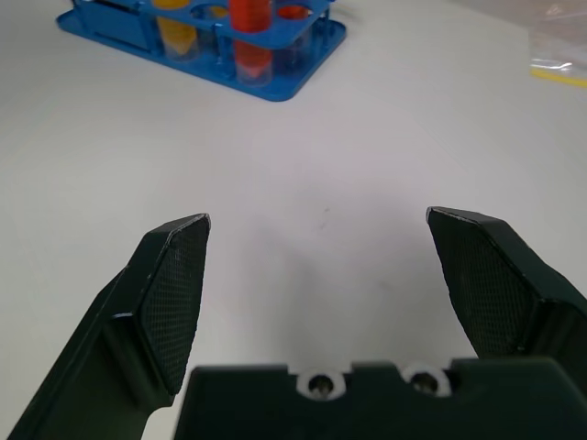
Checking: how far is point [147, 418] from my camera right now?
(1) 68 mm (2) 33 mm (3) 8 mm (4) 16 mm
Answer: (1) 68 mm
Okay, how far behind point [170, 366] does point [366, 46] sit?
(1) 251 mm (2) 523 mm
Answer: (1) 251 mm
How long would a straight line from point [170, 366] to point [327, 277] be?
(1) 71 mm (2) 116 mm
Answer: (2) 116 mm
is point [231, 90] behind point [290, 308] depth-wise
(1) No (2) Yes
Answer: (2) Yes
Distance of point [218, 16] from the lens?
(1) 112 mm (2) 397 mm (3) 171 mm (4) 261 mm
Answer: (4) 261 mm
